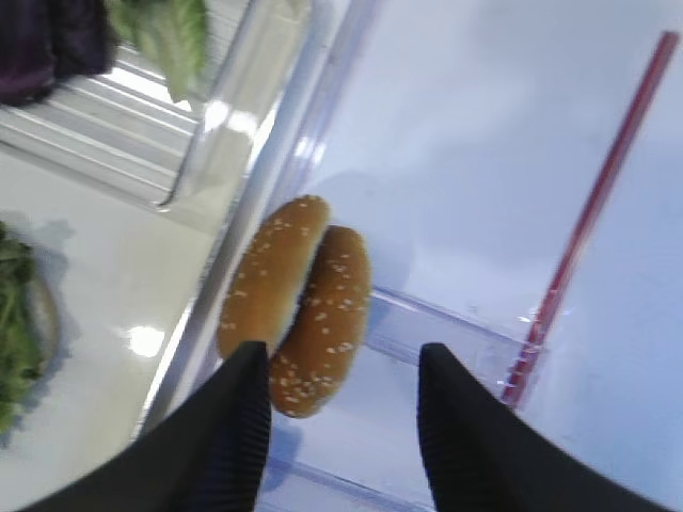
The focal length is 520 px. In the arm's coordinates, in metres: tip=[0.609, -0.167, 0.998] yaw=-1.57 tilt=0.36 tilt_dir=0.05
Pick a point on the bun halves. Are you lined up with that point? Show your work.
Bun halves: at (299, 318)
Where the gripper would land: (346, 314)
Gap right in the picture ≈ -0.020 m
Gap up in the picture ≈ -0.003 m
Picture right, in the arm's axes = (cos(yaw), sin(yaw)) = (cos(-1.57), sin(-1.57)) = (0.001, -1.000)
Picture up, in the arm's axes = (-sin(yaw), cos(yaw)) = (1.000, 0.001)
Move = gap right * picture right + gap up * picture up = -0.020 * (0.001, -1.000) + (-0.003) * (1.000, 0.001) = (-0.003, 0.020) m
Goal = tip + move = (0.609, -0.167) + (-0.003, 0.020) = (0.606, -0.147) m
Length of the move = sqrt((-0.003)^2 + 0.020^2) = 0.02022 m
Lined up (within 0.02 m)? 0.02022 >= 0.02, so no
